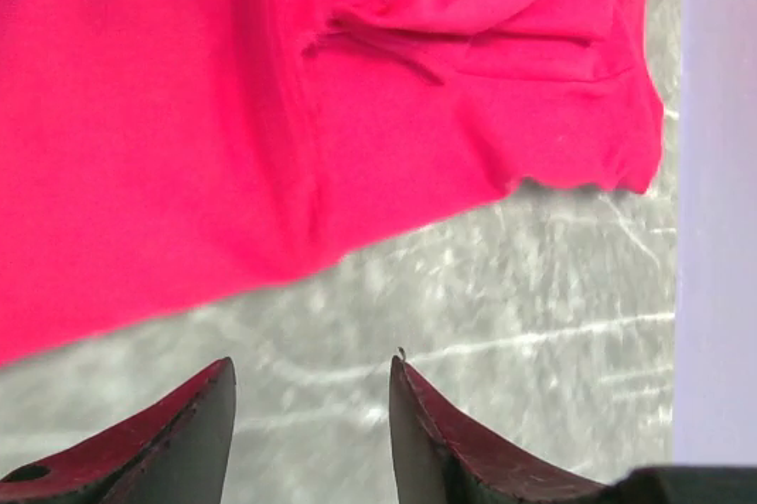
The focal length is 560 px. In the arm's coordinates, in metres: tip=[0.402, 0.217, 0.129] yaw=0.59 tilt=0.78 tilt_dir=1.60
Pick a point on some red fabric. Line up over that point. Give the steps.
Red fabric: at (109, 147)
Spot straight below the gripper: (204, 295)
Error right in the picture ≈ -0.034 m
Error up in the picture ≈ 0.061 m
Picture right, in the arm's axes = (cos(yaw), sin(yaw)) = (cos(0.59), sin(0.59)) = (0.831, 0.556)
Picture up, in the arm's axes = (-sin(yaw), cos(yaw)) = (-0.556, 0.831)
Move = error right × picture right + error up × picture up = -0.034 × (0.831, 0.556) + 0.061 × (-0.556, 0.831) = (-0.062, 0.032) m
New position = tip + move = (0.402, 0.217) + (-0.062, 0.032) = (0.340, 0.249) m
Distance to move = √((-0.062)² + 0.032²) = 0.070 m
Lined up before the move (within 0.02 m)? 0.070 ≥ 0.02, so no
